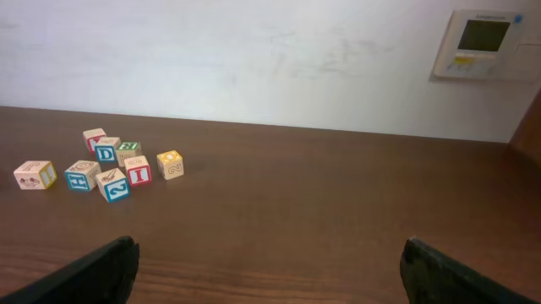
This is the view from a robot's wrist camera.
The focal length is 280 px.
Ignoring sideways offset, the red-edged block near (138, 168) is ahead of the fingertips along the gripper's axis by 10.7 inches.
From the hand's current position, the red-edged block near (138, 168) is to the left.
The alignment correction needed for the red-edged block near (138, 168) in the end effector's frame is 7.4 inches left and 4.5 inches down.
